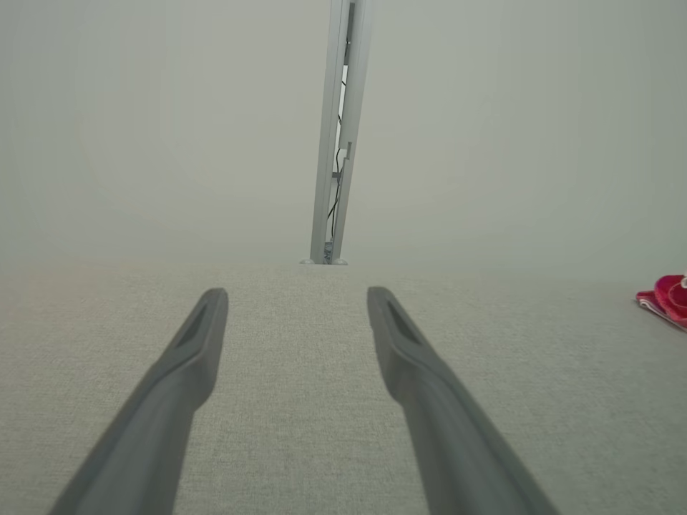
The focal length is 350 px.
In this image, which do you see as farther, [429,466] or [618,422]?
[618,422]

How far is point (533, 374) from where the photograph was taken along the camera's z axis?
0.312m

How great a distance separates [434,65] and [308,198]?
1.120 feet

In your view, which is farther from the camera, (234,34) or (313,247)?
(313,247)

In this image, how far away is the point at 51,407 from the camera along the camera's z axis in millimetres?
213

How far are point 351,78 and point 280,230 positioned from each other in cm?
33.1

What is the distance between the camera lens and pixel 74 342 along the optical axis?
0.274 m

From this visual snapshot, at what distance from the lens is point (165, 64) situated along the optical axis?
1.992 feet

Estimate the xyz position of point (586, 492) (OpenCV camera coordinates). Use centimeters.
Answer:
(14.8, 14.3, 21.7)

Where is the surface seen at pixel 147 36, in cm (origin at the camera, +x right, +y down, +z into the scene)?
(-34.0, -38.7, 58.2)

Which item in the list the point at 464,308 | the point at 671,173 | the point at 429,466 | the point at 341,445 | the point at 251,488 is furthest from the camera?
the point at 671,173

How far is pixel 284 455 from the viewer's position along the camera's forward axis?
209 millimetres

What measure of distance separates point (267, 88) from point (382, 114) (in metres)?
0.227

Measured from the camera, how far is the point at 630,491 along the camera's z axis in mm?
221

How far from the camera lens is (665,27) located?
69.8cm

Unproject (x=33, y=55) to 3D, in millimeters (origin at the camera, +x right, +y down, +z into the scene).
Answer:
(-540, -357, 552)

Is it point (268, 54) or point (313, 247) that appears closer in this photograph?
point (268, 54)

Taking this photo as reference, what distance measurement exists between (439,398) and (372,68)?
0.717m

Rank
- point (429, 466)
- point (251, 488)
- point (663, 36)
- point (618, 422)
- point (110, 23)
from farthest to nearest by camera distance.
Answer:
point (663, 36) → point (110, 23) → point (618, 422) → point (251, 488) → point (429, 466)

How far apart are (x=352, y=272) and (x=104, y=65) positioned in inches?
22.80

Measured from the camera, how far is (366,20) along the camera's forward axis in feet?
2.062

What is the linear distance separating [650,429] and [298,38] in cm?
70.1

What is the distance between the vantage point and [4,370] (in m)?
0.235
